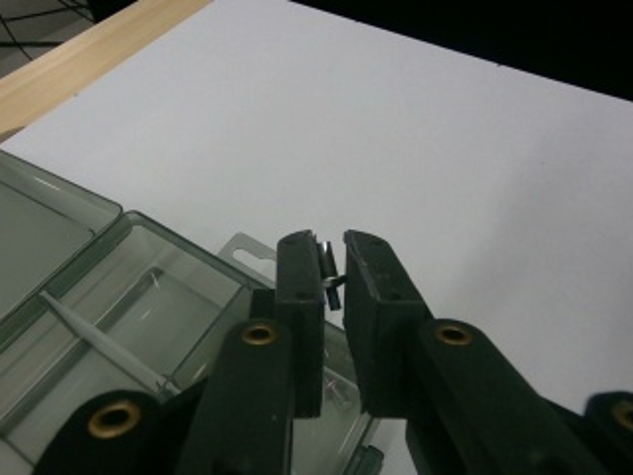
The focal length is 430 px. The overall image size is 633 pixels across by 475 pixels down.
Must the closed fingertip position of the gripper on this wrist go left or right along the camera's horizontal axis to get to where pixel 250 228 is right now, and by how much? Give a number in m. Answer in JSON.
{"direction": "left", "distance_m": 0.040}

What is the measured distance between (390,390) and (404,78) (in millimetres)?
292

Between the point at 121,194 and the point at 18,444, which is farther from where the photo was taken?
the point at 121,194

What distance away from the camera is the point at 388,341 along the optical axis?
0.245 ft

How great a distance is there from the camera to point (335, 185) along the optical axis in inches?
10.02

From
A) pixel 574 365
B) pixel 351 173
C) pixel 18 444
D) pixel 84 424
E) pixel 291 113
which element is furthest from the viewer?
pixel 291 113

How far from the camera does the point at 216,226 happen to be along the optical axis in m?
0.233

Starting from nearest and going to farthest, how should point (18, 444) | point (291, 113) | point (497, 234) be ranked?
point (18, 444), point (497, 234), point (291, 113)

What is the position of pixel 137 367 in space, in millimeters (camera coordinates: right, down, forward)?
(-63, 46, 148)

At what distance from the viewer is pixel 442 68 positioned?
333mm

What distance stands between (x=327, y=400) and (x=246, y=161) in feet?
0.492

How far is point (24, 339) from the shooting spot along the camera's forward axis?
0.184 meters

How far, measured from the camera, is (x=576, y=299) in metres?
0.217

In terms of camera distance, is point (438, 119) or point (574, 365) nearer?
point (574, 365)

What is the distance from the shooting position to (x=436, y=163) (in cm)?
27.0

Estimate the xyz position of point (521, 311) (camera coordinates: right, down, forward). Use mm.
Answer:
(99, 36, 212)

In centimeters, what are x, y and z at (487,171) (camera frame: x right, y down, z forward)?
(10.4, -4.1, 26.8)

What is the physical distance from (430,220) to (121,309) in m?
0.167

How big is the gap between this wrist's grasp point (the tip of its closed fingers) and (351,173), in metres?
0.155

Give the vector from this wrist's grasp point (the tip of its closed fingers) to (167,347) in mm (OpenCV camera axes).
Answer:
(-71, 42, 76)

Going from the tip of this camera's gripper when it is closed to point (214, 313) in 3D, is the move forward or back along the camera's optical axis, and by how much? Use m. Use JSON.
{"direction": "forward", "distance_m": 0.087}

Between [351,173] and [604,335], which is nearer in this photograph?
[604,335]

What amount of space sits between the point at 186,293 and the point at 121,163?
0.348ft

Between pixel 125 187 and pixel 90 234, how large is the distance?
0.156 ft

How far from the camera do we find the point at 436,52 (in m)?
0.345

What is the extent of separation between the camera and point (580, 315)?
21.2 centimetres

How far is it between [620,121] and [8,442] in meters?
0.388
